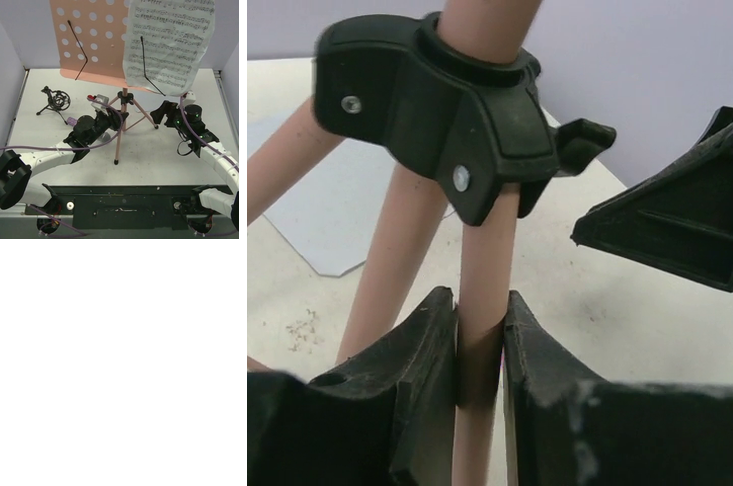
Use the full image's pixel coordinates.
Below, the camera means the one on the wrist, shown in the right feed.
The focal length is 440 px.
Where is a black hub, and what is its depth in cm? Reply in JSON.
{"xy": [442, 112], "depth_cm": 10.6}
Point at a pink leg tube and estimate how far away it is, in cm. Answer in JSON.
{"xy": [482, 254], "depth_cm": 11.2}
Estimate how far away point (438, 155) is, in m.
0.113
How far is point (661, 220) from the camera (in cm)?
21.1
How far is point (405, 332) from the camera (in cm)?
10.2
